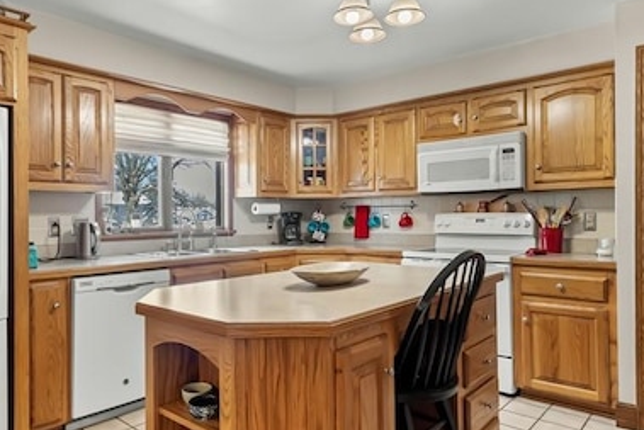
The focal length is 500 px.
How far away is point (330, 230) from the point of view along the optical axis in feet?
16.7

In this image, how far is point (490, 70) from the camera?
3.90 m

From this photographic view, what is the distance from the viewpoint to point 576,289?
3179mm

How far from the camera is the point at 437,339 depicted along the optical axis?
168cm

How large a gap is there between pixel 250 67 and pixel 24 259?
8.04ft

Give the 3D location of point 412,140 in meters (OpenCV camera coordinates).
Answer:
(0.73, -0.62, 4.29)

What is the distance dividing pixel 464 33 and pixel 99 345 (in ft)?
9.99

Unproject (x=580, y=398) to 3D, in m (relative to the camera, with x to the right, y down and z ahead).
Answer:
(1.54, 1.11, 3.18)

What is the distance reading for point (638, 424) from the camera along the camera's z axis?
295 cm

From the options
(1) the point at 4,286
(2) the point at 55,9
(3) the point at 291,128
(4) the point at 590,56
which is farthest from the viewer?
(3) the point at 291,128

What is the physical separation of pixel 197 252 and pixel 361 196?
1585 mm

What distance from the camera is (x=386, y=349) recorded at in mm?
1564

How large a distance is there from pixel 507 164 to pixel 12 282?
127 inches

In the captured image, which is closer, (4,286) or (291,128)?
(4,286)

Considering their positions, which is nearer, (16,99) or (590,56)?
(16,99)

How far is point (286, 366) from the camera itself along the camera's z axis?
1.36m

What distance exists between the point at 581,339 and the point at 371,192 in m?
2.00

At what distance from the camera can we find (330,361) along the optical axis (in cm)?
137

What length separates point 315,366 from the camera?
1360mm

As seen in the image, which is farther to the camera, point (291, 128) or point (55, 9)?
point (291, 128)

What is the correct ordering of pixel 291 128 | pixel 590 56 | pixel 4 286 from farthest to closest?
1. pixel 291 128
2. pixel 590 56
3. pixel 4 286

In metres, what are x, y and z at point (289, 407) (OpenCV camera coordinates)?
(-0.09, 0.52, 1.36)

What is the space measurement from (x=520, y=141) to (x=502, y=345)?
1.42 meters
